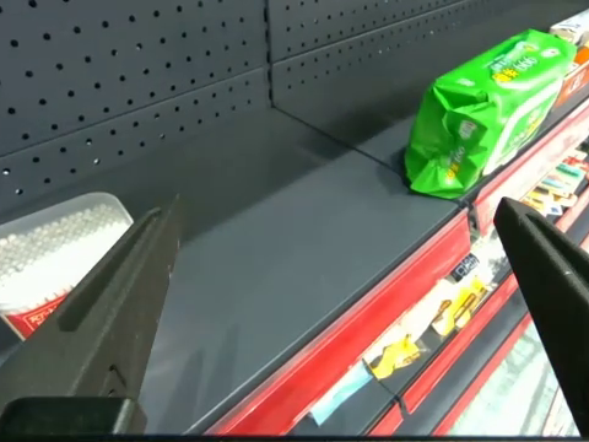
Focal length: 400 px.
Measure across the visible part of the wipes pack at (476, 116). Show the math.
Real size ~ 21.6 cm
Edge pixels: (405, 171), (572, 42)
Size in the image = sqrt((572 - 405)**2 + (171 - 42)**2) = 211 px
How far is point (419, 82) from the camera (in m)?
0.60
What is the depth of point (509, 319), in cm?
120.5
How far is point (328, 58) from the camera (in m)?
0.59
